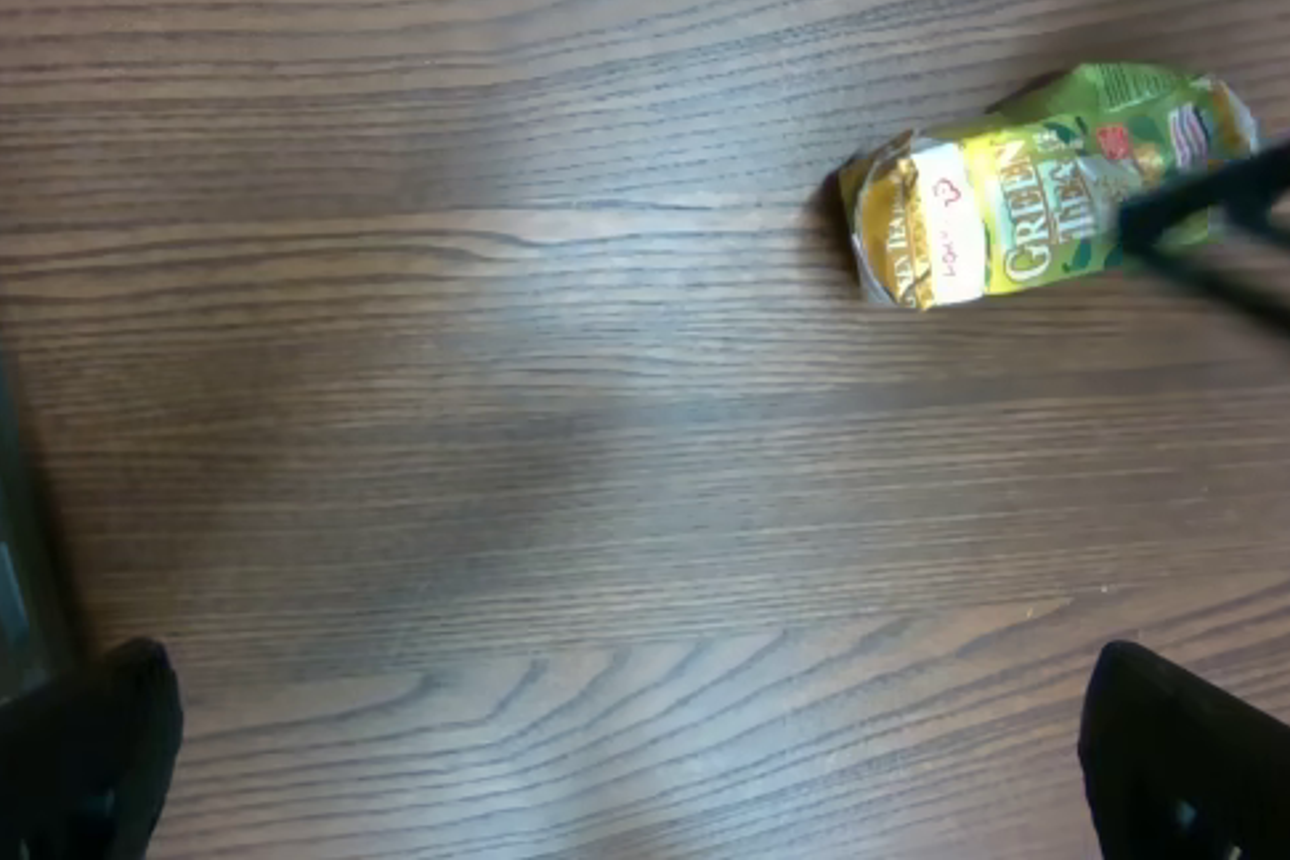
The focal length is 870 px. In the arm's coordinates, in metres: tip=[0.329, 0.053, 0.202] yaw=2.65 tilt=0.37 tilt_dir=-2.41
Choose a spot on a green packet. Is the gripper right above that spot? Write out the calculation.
Green packet: at (980, 197)
Going straight down, the gripper lands at: (538, 414)
Offset right in the image ≈ 0.132 m
Offset up in the image ≈ 0.072 m
Image right, in the arm's axes = (cos(yaw), sin(yaw)) = (cos(2.65), sin(2.65)) = (-0.882, 0.472)
Image up, in the arm's axes = (-sin(yaw), cos(yaw)) = (-0.472, -0.882)
Move = offset right × image right + offset up × image up = 0.132 × (-0.882, 0.472) + 0.072 × (-0.472, -0.882) = (-0.150, -0.001) m
New position = tip + move = (0.329, 0.053) + (-0.150, -0.001) = (0.179, 0.052) m
Distance to move = √((-0.150)² + (-0.001)²) = 0.150 m
Lined up (within 0.02 m)? 0.150 ≥ 0.02, so no
